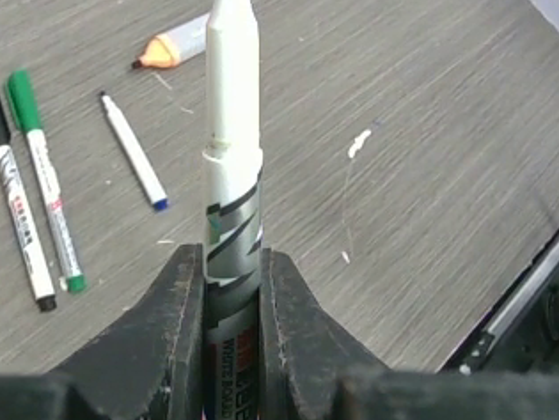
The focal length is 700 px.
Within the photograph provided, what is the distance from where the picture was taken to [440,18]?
60.5cm

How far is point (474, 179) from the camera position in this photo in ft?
1.804

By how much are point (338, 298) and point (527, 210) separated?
0.197 m

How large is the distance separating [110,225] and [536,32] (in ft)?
1.478

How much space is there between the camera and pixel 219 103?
107 mm

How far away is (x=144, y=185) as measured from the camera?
42.5cm

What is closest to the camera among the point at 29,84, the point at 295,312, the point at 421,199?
the point at 295,312

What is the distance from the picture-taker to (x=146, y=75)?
0.460m

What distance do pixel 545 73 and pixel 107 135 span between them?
0.410 meters

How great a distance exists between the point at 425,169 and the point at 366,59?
0.323 ft

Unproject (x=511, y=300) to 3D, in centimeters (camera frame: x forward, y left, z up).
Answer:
(52.0, -16.8, -6.5)

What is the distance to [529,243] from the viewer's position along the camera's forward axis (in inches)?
21.61

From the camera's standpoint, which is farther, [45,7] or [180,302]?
[45,7]

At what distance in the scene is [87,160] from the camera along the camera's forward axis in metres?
0.421

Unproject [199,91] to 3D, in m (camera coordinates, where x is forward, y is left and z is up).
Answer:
(0.473, 0.055, 0.082)

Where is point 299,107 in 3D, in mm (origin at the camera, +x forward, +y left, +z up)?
(504, -14, 75)

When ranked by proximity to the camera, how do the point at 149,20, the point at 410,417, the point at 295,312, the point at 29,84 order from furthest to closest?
the point at 149,20, the point at 29,84, the point at 295,312, the point at 410,417

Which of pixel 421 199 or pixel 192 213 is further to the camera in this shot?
pixel 421 199

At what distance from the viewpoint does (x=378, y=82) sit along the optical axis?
54.6 centimetres

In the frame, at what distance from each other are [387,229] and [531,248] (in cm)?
12.9

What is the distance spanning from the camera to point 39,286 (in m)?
0.374

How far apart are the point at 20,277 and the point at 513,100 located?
0.431 metres

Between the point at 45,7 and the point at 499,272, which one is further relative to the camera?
the point at 499,272
